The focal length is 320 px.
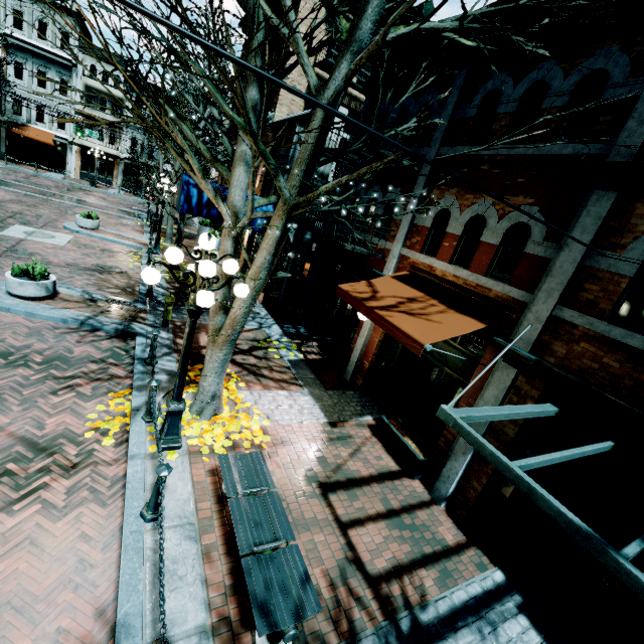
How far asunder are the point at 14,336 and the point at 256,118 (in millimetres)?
7155

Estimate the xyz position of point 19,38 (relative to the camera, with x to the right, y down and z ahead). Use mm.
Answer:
(-26235, -24576, 27938)

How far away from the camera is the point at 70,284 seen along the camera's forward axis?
34.6 ft

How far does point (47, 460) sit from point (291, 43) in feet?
21.9

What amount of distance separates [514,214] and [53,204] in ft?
83.2

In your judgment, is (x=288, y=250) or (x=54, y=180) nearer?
(x=288, y=250)

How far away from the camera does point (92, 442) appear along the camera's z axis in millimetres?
5348

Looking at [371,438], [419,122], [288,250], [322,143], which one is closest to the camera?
[419,122]

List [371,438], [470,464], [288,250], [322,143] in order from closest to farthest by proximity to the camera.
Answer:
1. [322,143]
2. [470,464]
3. [371,438]
4. [288,250]

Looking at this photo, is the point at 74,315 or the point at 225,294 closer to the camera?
the point at 225,294

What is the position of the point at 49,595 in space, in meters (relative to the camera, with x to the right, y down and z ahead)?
(-2.93, 2.94, 3.46)

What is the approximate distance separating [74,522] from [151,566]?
124cm

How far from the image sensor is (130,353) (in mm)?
7988

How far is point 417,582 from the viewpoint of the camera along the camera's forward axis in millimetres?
4703

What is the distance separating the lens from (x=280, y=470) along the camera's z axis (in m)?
5.85

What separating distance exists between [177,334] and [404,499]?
23.8ft

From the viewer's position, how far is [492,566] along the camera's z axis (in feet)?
17.6

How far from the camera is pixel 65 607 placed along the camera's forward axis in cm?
341

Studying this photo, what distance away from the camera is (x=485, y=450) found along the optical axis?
10.2ft

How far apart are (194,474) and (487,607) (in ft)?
15.7

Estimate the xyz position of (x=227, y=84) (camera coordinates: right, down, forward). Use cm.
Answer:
(-83, -210, 285)

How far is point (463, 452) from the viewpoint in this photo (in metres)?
5.92

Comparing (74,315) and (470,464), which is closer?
(470,464)
